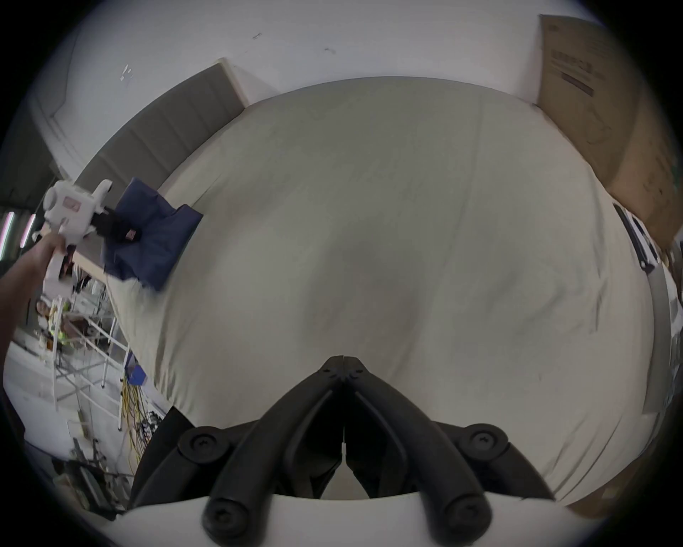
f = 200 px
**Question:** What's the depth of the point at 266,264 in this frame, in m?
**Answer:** 0.217 metres

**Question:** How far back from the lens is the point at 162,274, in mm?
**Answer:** 260 millimetres

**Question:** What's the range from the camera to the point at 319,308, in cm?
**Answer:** 18.0 centimetres

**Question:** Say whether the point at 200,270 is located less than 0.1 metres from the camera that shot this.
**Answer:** No

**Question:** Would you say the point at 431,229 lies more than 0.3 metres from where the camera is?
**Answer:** No

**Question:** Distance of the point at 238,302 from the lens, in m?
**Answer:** 0.203 metres

